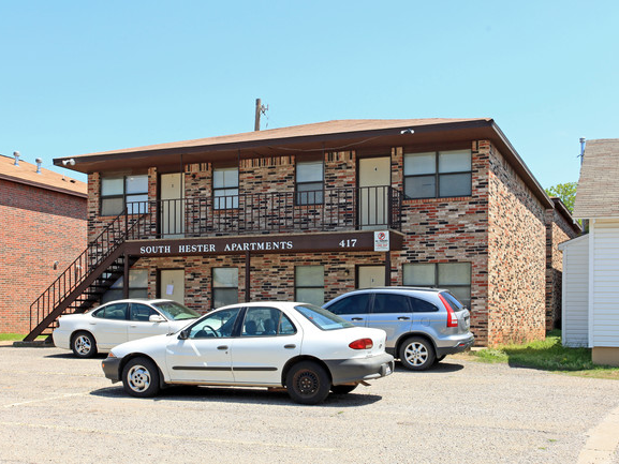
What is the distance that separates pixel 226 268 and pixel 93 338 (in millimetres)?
5676

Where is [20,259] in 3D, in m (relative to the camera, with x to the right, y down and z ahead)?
(-11.11, 1.07, 28.15)

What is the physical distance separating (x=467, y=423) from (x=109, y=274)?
1621cm

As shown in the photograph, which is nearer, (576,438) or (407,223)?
(576,438)

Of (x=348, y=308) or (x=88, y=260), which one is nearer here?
(x=348, y=308)

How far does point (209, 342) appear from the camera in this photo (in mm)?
10309

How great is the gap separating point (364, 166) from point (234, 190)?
4064mm

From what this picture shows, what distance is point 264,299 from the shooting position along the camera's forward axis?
2090 cm

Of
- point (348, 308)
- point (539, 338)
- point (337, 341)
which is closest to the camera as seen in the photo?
point (337, 341)

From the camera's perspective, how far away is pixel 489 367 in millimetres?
14617

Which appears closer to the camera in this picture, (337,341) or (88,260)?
(337,341)

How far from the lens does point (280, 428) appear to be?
820 cm

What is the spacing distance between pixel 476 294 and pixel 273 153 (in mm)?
7018

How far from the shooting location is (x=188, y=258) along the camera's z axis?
22008 mm

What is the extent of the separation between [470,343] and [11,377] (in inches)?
332

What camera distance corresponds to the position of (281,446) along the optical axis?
7308 mm

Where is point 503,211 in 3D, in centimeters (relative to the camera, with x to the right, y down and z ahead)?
(545, -57, 2056)

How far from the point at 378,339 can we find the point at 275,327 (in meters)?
1.44

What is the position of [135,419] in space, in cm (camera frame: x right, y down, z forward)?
(-208, 225, 876)

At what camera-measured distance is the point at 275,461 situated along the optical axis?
22.1 feet

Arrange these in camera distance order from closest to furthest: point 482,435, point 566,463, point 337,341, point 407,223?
1. point 566,463
2. point 482,435
3. point 337,341
4. point 407,223

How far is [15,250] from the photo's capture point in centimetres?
2791

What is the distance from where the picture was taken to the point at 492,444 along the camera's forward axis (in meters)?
7.38
